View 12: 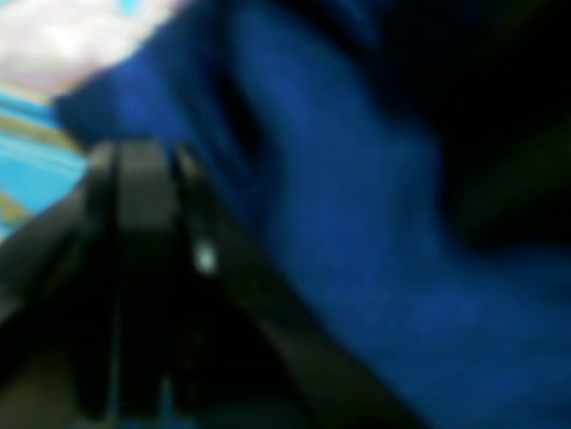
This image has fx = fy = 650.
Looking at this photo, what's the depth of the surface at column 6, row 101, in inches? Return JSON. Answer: {"answer_in": 6.1}
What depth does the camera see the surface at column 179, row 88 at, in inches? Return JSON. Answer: {"answer_in": 6.2}
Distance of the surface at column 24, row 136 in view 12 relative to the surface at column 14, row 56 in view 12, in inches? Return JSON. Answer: {"answer_in": 0.8}
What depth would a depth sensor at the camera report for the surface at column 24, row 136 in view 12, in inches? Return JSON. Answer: {"answer_in": 6.1}
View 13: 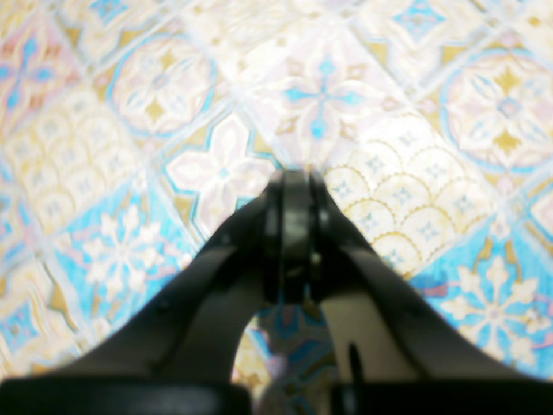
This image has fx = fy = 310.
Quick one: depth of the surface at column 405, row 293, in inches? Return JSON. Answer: {"answer_in": 2.6}
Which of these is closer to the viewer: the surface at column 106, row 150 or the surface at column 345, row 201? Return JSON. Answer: {"answer": "surface at column 345, row 201"}
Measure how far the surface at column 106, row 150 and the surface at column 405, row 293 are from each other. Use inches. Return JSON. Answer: {"answer_in": 9.6}
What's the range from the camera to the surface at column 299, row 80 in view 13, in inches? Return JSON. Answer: {"answer_in": 9.0}
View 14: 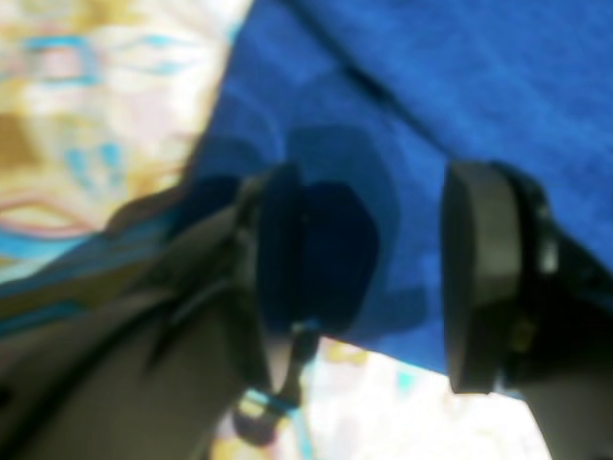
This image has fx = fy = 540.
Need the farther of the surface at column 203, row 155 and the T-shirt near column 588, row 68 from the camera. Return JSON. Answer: {"answer": "T-shirt near column 588, row 68"}
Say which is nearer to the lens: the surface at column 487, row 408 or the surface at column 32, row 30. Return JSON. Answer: {"answer": "surface at column 32, row 30"}
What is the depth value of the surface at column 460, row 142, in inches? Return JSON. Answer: {"answer_in": 6.7}
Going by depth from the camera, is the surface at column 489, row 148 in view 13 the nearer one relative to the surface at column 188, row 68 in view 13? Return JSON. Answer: {"answer": true}
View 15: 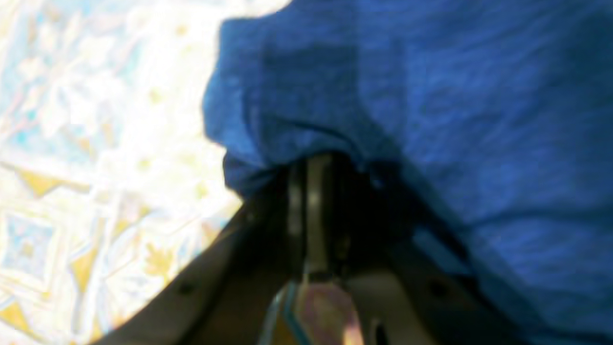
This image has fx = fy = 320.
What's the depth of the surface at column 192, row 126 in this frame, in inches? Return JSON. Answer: {"answer_in": 6.2}
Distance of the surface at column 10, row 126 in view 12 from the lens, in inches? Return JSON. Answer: {"answer_in": 6.1}
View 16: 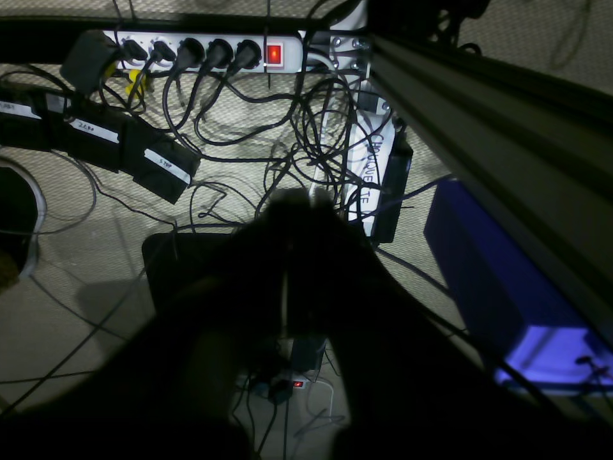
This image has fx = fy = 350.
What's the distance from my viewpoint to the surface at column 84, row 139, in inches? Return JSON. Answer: {"answer_in": 25.0}
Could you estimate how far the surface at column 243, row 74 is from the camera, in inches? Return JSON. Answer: {"answer_in": 23.9}
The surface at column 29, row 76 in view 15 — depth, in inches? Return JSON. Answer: {"answer_in": 7.0}
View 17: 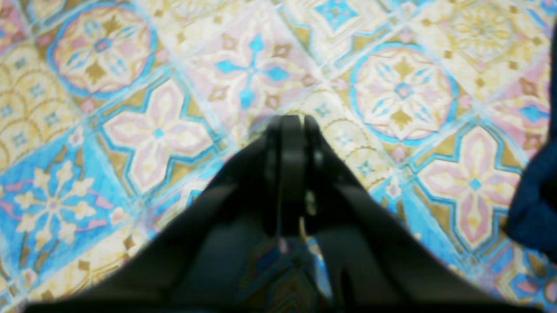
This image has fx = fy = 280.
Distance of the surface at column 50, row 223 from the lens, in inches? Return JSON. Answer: {"answer_in": 8.5}
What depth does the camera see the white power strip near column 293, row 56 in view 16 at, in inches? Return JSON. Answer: {"answer_in": 22.1}
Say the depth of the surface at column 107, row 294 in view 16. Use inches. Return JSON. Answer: {"answer_in": 33.8}
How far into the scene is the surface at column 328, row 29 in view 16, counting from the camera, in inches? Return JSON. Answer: {"answer_in": 21.2}
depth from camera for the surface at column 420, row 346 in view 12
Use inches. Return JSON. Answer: {"answer_in": 6.5}
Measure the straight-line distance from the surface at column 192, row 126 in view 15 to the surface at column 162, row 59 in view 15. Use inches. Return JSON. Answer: {"answer_in": 1.5}
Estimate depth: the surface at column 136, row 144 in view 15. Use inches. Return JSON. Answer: {"answer_in": 6.4}
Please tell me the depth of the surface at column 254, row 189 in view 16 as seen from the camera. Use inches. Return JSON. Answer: {"answer_in": 28.3}
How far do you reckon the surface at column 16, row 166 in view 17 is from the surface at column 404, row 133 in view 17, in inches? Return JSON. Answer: {"answer_in": 11.8}
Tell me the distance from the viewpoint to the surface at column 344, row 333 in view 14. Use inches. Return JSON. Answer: {"answer_in": 6.1}
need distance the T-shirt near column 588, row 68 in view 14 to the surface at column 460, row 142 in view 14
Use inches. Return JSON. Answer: {"answer_in": 3.5}
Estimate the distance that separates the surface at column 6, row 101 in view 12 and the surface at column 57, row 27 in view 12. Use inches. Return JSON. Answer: {"answer_in": 0.9}
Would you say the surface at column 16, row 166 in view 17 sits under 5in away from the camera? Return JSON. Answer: {"answer": false}
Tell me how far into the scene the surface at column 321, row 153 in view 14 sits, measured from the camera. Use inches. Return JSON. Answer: {"answer_in": 6.2}
